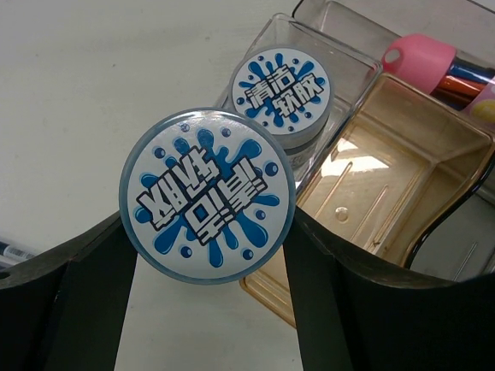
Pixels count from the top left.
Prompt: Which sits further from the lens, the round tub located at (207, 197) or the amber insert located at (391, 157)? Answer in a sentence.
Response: Of the amber insert located at (391, 157) and the round tub located at (207, 197), the more remote from the camera is the amber insert.

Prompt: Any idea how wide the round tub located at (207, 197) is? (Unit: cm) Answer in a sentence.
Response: Measured across, the round tub located at (207, 197) comes to 6.2 centimeters.

